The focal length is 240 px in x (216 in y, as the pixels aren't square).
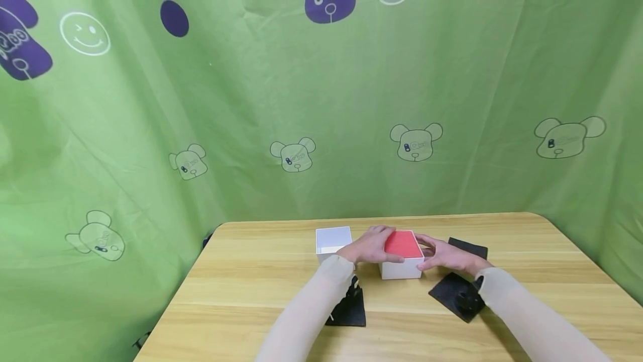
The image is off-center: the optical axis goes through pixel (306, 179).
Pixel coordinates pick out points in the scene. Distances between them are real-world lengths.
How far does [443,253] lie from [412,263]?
0.072 m

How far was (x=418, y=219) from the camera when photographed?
748mm

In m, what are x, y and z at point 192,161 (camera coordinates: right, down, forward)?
(-0.336, -0.060, 0.714)

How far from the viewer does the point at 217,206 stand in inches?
32.70

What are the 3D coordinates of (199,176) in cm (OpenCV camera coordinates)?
(-32.9, -0.9, 74.3)

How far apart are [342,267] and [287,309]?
125 mm

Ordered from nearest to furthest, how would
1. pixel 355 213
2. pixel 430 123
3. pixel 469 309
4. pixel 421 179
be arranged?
pixel 469 309, pixel 430 123, pixel 421 179, pixel 355 213

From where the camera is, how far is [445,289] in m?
0.545

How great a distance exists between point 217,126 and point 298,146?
22.2cm

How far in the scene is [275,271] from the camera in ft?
2.207

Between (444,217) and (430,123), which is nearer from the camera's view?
(430,123)

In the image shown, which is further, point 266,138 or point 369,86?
point 266,138

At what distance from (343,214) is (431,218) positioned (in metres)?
0.269

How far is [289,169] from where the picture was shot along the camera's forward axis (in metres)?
0.700

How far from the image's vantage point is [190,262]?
733 millimetres

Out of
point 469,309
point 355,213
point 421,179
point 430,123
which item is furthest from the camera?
point 355,213

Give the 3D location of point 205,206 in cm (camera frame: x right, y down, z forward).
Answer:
(-32.9, 9.8, 79.4)

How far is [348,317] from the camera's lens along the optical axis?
0.517 metres

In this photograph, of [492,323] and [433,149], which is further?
[433,149]

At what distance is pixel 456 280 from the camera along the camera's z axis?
555mm

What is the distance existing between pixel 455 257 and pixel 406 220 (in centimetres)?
25.0

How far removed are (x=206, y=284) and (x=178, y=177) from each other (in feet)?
1.096

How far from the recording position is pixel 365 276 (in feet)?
1.979
